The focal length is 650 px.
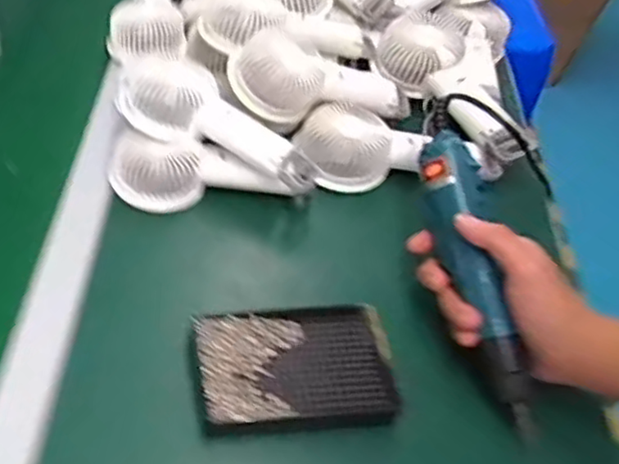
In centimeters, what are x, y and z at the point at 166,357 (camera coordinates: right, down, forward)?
(-11.8, 10.5, 52.5)

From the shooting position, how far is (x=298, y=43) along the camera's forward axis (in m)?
0.624

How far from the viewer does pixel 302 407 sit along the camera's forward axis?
1.505 ft

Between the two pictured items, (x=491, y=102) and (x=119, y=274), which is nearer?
(x=119, y=274)

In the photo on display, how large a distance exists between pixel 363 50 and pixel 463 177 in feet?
0.799

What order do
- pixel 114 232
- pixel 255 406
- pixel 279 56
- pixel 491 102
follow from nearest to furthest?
1. pixel 255 406
2. pixel 114 232
3. pixel 279 56
4. pixel 491 102

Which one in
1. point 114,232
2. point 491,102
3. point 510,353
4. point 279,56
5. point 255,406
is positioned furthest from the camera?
point 491,102

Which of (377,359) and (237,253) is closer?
(377,359)

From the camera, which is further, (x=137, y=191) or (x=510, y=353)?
(x=137, y=191)

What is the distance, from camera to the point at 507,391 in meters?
0.493

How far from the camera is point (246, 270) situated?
1.831 ft

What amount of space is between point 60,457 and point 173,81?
0.336 metres

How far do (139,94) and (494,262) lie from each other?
1.023ft

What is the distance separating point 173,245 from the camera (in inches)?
21.90

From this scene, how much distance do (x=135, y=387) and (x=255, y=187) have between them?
20.5cm

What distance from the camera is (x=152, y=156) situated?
1.843ft

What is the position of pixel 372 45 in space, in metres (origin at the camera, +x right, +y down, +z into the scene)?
(0.059, -0.195, 0.733)

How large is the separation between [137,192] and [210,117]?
0.092m

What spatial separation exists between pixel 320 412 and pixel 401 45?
378 millimetres

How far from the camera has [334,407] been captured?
18.24 inches

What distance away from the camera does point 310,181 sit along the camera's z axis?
2.010ft

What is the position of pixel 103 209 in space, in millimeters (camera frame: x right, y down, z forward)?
(-184, -21, 559)

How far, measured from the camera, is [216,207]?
583 millimetres
